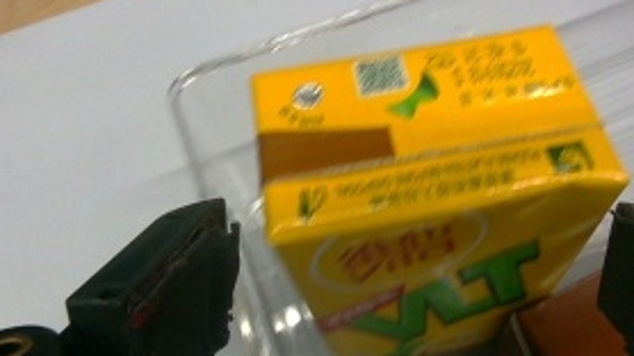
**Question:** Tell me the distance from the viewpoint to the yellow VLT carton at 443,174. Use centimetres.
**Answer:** 8.5 cm

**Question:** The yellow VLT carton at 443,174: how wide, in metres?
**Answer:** 0.061 m

